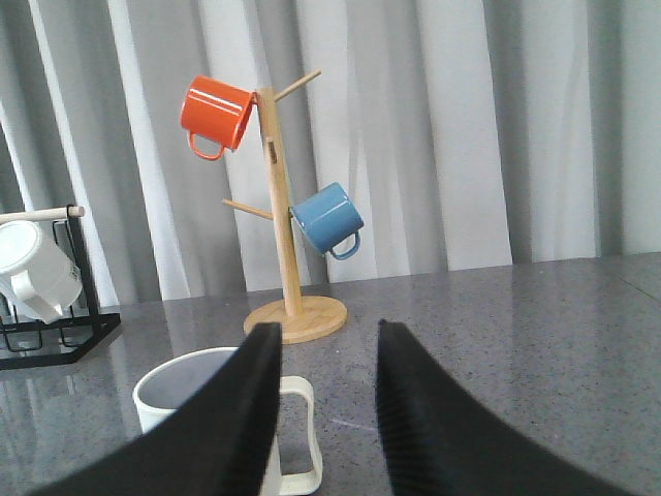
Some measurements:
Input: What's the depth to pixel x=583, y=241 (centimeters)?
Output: 75.8 centimeters
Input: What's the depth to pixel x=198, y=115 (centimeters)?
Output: 57.6 centimeters
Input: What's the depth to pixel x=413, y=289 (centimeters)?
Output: 71.7 centimeters
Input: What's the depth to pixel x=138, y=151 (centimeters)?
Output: 76.2 centimeters
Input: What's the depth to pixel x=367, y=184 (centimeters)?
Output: 74.9 centimeters
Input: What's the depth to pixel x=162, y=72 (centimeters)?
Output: 74.2 centimeters
